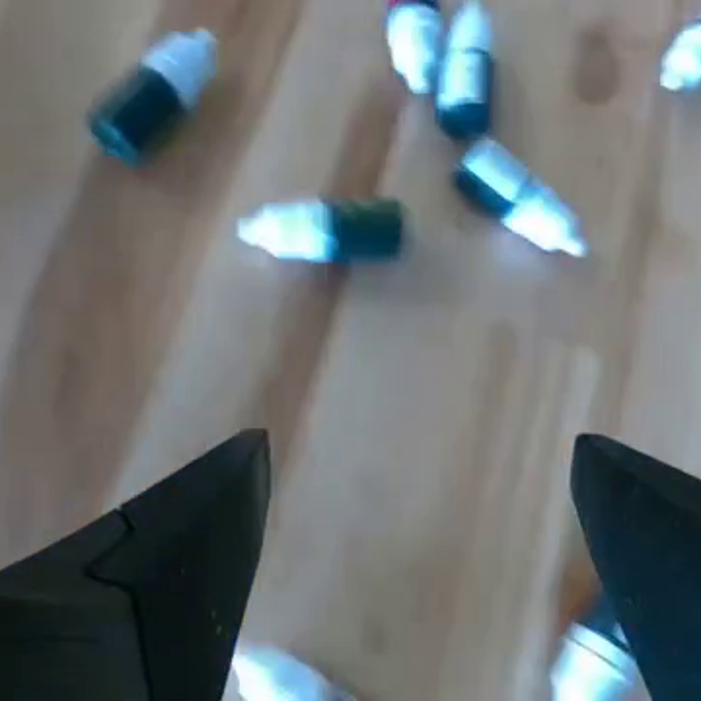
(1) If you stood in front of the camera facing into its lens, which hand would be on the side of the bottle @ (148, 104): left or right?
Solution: Right.
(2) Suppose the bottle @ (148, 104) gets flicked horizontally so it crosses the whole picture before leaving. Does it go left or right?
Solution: Right.
